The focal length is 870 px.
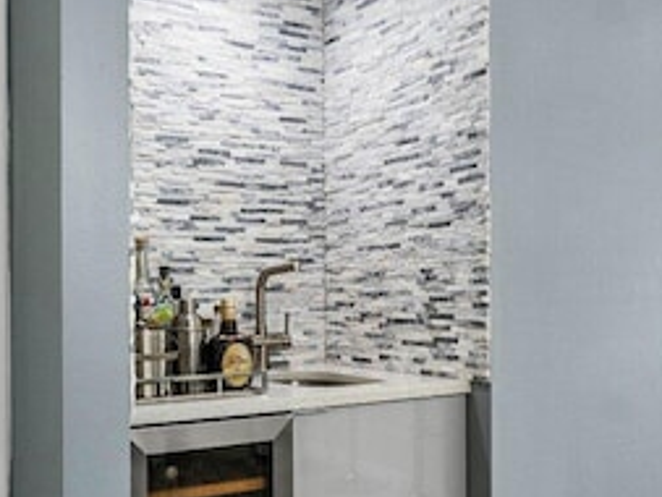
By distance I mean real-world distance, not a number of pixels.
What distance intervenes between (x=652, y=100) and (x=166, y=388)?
1.63 meters

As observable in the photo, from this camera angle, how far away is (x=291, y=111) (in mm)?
2901

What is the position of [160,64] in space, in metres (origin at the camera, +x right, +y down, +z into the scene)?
(-0.52, -0.55, 2.63)

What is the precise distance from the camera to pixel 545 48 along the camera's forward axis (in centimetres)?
239

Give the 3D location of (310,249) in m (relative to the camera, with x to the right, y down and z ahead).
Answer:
(-0.08, 0.01, 2.91)

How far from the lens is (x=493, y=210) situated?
2.25m

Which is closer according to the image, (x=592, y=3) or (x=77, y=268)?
(x=77, y=268)

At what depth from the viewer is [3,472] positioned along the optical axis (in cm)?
186

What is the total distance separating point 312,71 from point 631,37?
0.98m

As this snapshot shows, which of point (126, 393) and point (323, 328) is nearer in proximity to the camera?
point (126, 393)

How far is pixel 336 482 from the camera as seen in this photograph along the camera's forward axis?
2.05 meters

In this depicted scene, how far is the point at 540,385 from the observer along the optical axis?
7.60 ft

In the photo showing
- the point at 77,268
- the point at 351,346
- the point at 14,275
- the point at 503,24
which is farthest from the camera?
the point at 351,346

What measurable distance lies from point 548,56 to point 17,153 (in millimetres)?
1395

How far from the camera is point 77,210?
158 cm

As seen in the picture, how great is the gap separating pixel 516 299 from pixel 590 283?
0.28 metres

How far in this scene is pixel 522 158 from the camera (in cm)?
231

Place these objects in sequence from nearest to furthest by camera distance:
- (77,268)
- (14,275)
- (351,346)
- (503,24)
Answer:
(77,268)
(14,275)
(503,24)
(351,346)

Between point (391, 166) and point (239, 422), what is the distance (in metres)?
1.04

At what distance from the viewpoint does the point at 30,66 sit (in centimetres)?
177

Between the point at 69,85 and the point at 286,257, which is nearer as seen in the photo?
the point at 69,85

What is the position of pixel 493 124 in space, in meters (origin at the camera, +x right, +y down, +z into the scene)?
(0.40, -0.31, 2.27)

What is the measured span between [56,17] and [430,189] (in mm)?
1179
